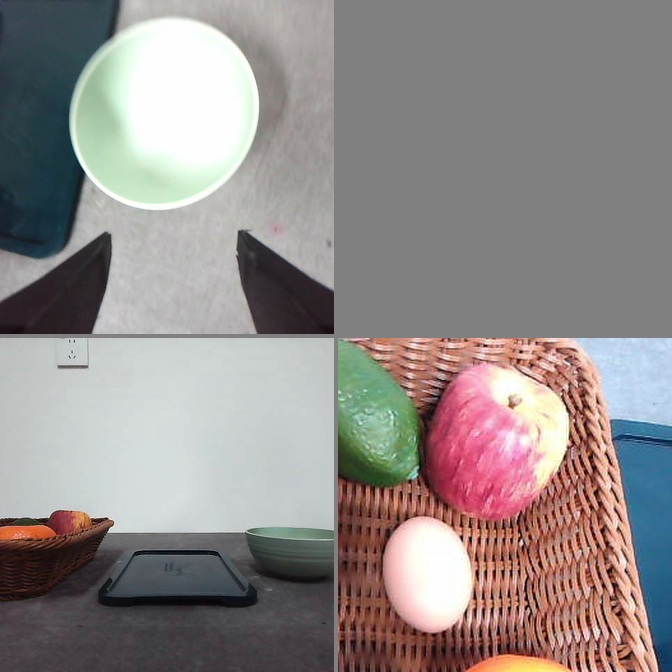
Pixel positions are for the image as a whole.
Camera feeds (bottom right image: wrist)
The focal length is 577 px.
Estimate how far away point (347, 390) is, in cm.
27.9
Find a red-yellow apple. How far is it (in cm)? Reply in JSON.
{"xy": [494, 436], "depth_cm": 27.4}
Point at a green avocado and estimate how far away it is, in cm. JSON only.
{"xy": [351, 407], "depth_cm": 28.0}
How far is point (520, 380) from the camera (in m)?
0.298
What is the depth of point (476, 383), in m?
0.284
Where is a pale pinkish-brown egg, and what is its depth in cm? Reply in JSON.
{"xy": [427, 573], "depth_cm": 27.5}
